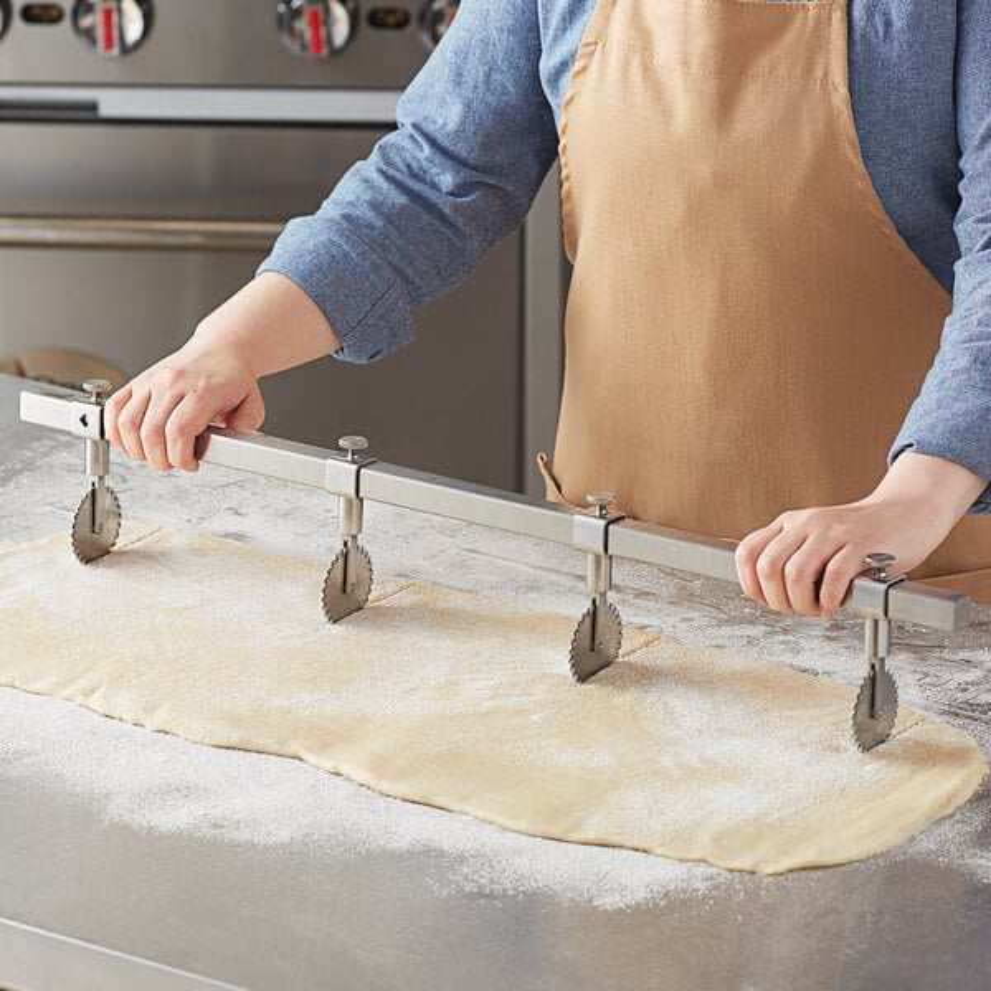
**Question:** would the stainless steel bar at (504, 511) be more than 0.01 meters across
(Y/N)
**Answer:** Y.

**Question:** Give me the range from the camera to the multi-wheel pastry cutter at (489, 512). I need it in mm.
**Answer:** 1876 millimeters.

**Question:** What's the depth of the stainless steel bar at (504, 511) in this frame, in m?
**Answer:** 1.871 meters.

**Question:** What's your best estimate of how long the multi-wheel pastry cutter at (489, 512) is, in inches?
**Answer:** 24.8 inches.

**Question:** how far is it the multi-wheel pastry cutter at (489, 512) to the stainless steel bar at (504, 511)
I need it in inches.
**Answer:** 0.4 inches.

